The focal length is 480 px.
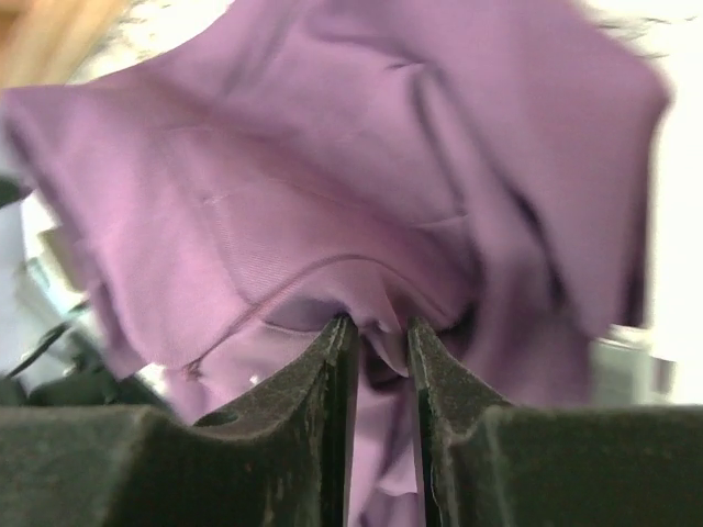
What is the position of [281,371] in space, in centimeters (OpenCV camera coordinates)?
(-1.4, 2.2, 9.9)

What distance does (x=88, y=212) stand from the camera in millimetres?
195

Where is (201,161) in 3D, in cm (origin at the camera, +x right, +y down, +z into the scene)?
(-5.6, -3.8, 18.5)

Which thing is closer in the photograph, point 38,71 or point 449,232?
point 449,232

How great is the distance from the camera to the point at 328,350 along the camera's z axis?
0.111 m

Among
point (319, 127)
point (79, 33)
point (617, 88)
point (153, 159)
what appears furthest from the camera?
point (79, 33)

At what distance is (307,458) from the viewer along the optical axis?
0.071m

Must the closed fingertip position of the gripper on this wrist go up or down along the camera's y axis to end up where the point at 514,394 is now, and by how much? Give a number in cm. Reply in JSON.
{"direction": "down", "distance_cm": 3.1}

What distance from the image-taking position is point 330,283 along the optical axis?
0.503 feet

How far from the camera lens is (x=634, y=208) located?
16.7 cm

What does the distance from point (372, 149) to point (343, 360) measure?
0.381ft

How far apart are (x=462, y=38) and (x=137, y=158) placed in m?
0.131

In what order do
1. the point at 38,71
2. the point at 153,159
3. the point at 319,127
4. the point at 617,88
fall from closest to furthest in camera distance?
the point at 617,88 < the point at 153,159 < the point at 319,127 < the point at 38,71

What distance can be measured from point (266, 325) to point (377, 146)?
89 mm

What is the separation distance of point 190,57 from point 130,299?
0.124 metres

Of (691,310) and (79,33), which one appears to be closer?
(691,310)

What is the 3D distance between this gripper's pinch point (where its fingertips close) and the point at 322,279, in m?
0.025

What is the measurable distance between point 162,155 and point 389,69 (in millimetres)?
95

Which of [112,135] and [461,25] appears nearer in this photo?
[461,25]

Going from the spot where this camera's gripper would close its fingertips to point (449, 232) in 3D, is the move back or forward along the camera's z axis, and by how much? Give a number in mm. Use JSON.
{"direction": "forward", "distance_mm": 40}

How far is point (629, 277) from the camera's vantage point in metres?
0.171

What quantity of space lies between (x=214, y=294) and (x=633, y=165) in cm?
15.9

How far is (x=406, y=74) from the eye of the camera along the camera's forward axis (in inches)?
7.45

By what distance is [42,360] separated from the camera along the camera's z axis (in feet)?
2.094

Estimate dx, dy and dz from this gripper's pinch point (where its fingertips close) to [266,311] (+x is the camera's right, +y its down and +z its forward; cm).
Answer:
(-3.8, -0.4, 1.4)

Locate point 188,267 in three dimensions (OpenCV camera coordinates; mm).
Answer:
(-59, 1, 181)

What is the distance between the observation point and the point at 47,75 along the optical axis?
0.472 metres
